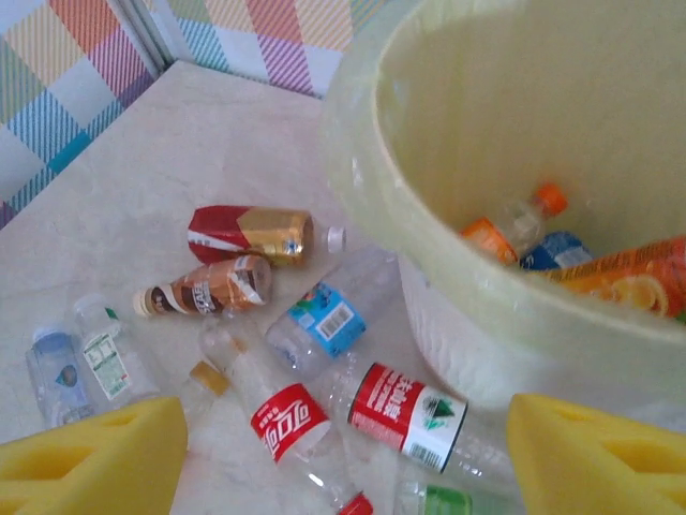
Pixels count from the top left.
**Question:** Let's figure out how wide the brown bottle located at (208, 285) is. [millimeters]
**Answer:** roughly 51mm

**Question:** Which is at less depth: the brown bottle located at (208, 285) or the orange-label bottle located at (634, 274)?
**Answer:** Looks like the orange-label bottle.

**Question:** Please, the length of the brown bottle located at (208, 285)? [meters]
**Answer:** I make the brown bottle located at (208, 285) about 0.17m.

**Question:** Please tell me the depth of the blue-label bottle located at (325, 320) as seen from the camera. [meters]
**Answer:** I'd say 0.41m.

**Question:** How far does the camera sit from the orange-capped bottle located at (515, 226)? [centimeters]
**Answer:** 43cm from the camera.

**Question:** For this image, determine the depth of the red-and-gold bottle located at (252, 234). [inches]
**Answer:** Close to 19in.

